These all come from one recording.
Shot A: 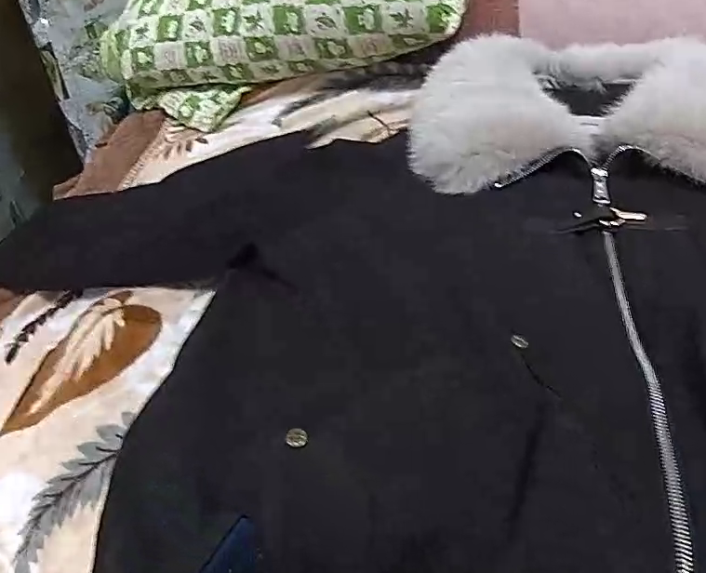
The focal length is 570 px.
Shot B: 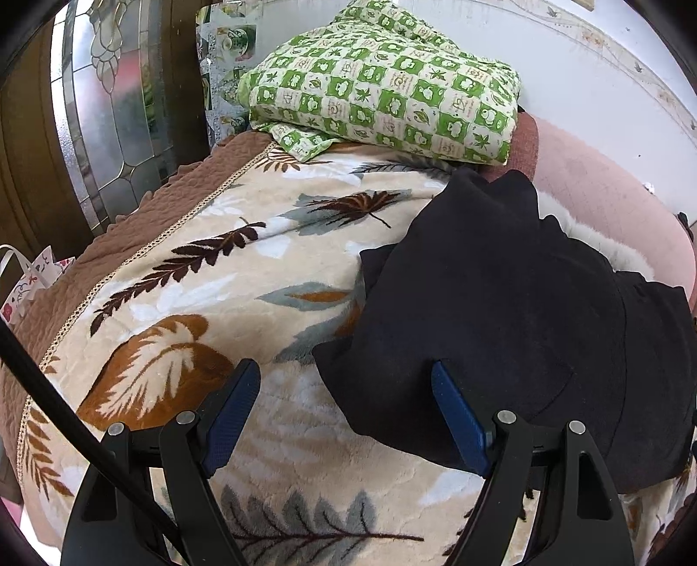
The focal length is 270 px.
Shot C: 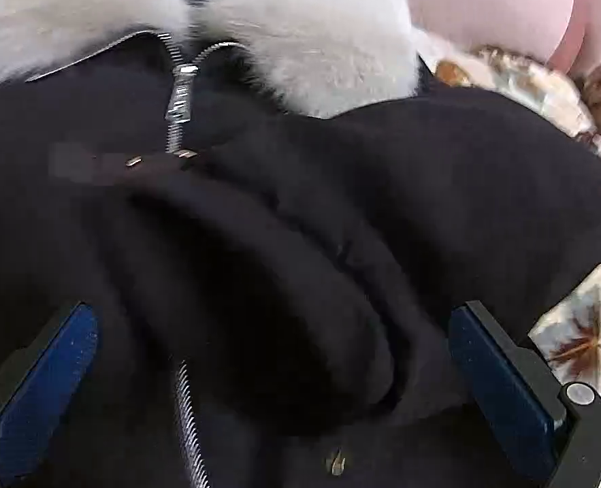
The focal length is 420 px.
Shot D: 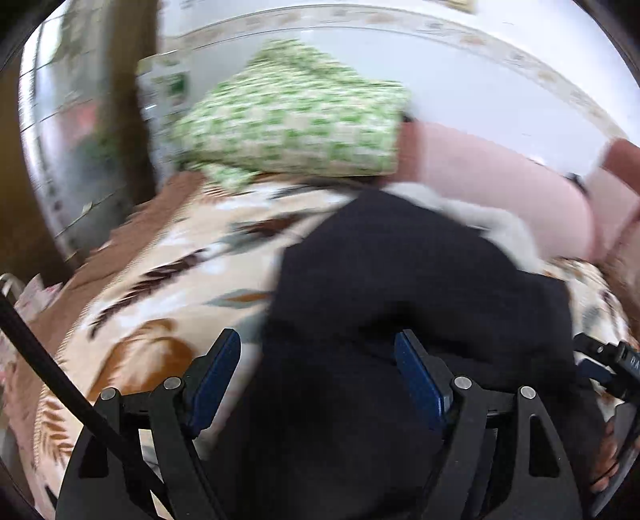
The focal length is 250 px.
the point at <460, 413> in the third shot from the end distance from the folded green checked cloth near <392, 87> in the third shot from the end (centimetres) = 41
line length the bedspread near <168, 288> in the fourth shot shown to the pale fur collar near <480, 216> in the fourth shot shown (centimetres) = 54
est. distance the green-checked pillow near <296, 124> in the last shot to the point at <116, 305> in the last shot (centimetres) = 43
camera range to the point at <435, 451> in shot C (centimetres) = 18
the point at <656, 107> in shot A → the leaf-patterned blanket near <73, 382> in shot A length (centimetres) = 52
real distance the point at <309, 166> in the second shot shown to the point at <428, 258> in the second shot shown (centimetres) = 33
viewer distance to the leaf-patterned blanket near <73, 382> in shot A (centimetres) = 39
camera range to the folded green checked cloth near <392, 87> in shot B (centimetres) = 31
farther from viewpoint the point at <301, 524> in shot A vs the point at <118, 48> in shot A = point at <118, 48> in shot A
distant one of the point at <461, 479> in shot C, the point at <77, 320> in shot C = point at <461, 479> in shot C
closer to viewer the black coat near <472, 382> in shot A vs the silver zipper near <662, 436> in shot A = silver zipper
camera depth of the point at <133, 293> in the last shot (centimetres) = 29
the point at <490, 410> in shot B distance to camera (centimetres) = 7
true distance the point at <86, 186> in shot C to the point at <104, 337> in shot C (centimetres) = 7
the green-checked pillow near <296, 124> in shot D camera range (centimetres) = 41
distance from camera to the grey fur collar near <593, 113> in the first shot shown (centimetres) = 50
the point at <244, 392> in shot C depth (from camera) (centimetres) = 17
